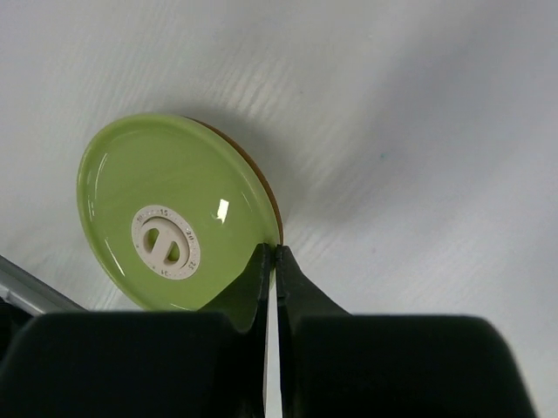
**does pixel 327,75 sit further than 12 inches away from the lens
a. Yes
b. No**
b

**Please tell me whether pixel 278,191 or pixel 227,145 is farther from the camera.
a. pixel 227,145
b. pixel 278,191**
b

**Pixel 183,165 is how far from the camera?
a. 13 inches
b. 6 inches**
b

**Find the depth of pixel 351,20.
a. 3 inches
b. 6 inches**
b

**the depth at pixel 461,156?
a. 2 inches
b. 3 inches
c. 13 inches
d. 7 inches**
d

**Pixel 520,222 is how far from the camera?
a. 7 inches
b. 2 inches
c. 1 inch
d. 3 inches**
a

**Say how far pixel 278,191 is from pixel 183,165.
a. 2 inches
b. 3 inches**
a

